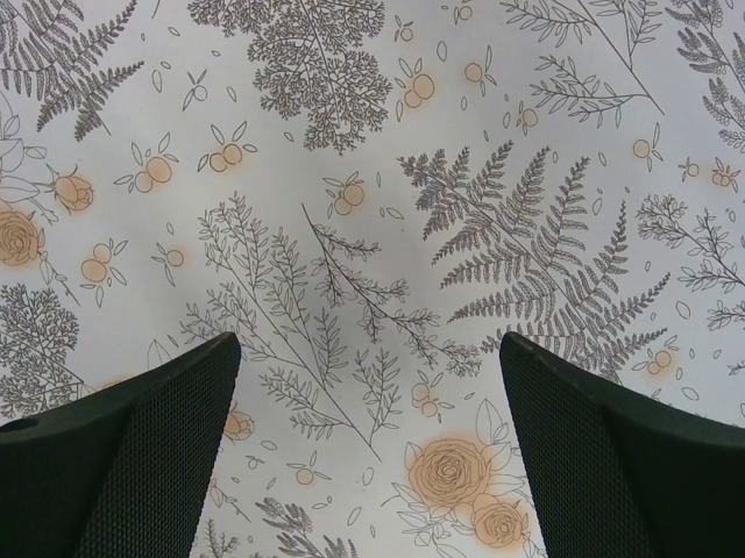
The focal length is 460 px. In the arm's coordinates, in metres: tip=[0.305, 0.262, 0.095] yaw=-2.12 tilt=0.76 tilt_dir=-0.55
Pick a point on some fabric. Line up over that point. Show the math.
Fabric: pixel (368, 186)
Going straight down, the gripper lands at: (371, 305)
Gap right in the image ≈ -0.001 m
Gap up in the image ≈ 0.058 m
Image right, in the arm's axes = (cos(yaw), sin(yaw)) = (cos(-2.12), sin(-2.12)) = (-0.522, -0.853)
Image up, in the arm's axes = (-sin(yaw), cos(yaw)) = (0.853, -0.522)
Move = gap right · image right + gap up · image up = -0.001 · (-0.522, -0.853) + 0.058 · (0.853, -0.522) = (0.050, -0.029) m
Goal = tip + move = (0.305, 0.262) + (0.050, -0.029) = (0.355, 0.233) m
Length of the move = √(0.050² + (-0.029)²) = 0.058 m
Lined up to begin with (within 0.02 m)? 0.058 ≥ 0.02, so no
